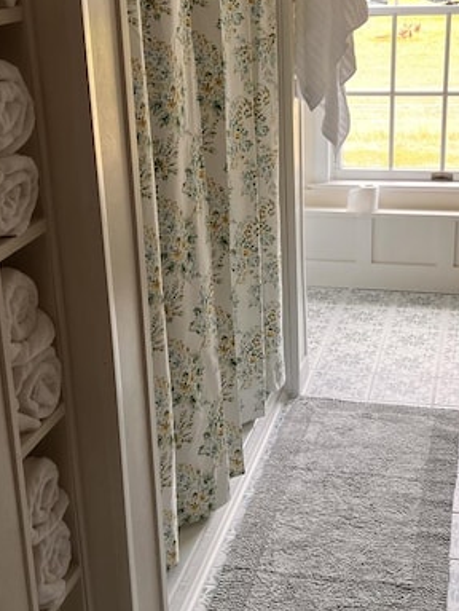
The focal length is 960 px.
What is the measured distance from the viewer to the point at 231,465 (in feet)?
8.98

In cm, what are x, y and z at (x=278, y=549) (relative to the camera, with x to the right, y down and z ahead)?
(13, 66, 261)

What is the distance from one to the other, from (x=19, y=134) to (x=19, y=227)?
0.49 ft

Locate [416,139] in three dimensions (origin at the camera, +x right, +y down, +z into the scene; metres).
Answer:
(0.87, -0.77, 4.45)

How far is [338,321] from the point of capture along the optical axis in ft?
13.7

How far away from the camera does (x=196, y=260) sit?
2386mm

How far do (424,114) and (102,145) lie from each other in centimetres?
302

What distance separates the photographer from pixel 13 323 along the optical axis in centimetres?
160

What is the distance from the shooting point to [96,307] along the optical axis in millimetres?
1695

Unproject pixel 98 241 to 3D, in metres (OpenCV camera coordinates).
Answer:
(-0.23, -0.11, 1.66)

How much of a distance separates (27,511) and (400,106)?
3.29 meters

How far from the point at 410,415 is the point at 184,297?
127 centimetres

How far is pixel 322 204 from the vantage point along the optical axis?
459 centimetres

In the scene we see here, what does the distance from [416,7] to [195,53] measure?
2131mm

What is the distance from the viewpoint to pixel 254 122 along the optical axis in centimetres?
285

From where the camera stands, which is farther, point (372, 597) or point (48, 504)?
point (372, 597)

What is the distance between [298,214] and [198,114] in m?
0.97

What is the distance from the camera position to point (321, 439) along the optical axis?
3177mm

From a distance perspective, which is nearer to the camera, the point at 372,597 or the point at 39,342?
the point at 39,342

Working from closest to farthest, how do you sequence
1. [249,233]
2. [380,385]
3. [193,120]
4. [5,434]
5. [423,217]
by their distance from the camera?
[5,434] < [193,120] < [249,233] < [380,385] < [423,217]

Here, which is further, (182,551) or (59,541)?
(182,551)

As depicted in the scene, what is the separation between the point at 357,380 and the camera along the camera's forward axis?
3621mm

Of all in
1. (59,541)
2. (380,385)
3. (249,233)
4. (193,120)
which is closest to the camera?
(59,541)
